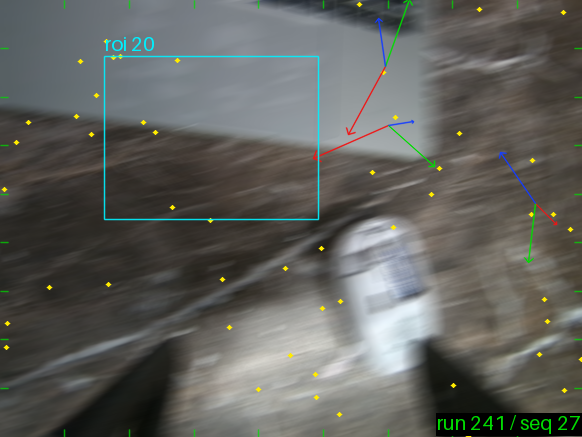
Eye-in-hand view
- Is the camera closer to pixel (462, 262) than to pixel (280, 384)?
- No.
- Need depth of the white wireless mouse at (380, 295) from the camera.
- Its depth is about 0.152 meters.
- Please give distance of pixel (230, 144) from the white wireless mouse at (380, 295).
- roughly 0.135 meters
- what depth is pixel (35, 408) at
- Estimated at 0.144 meters.
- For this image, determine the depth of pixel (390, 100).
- Roughly 0.183 meters from the viewpoint.
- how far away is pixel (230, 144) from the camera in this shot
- It's about 0.169 meters away.
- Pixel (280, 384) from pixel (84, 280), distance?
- About 0.136 meters, straight-line.
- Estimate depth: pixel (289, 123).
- It's 0.172 meters away.
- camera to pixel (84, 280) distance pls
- Roughly 0.150 meters from the viewpoint.
